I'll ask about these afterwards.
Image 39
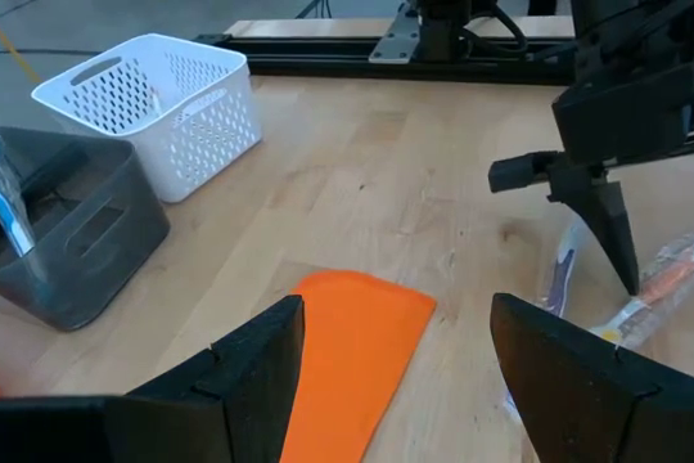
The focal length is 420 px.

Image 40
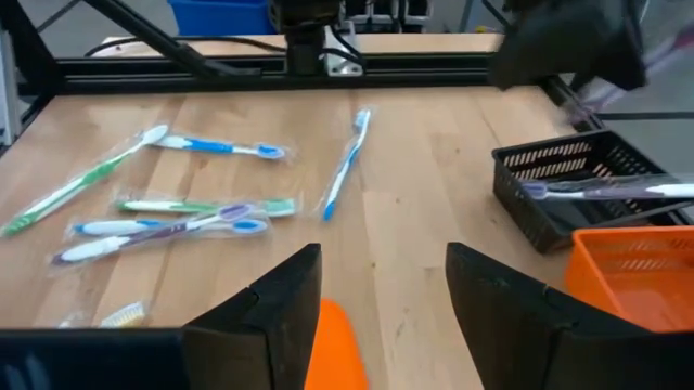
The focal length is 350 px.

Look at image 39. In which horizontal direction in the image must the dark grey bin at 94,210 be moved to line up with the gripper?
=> right
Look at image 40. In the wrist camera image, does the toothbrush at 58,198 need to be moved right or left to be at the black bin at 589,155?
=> right
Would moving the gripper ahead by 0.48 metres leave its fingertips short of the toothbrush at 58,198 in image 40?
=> no
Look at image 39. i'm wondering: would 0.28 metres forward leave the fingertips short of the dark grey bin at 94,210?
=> no
